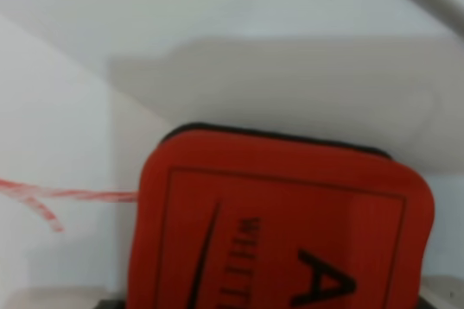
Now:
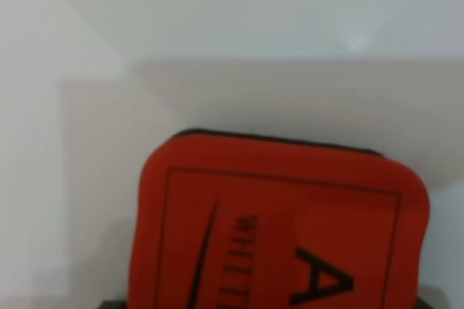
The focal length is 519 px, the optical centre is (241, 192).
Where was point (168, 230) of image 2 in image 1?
moved
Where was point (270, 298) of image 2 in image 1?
moved
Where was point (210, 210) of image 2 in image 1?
moved
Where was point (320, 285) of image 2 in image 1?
moved
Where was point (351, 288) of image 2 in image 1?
moved
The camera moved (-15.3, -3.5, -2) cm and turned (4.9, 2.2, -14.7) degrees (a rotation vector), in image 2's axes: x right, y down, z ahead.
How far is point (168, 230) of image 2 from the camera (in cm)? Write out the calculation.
Same point in image 1: it moved, so can't triangulate
Depth by eye ~ 9.4 cm
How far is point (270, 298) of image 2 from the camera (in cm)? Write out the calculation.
Same point in image 1: it moved, so can't triangulate
Depth by eye ~ 9.4 cm
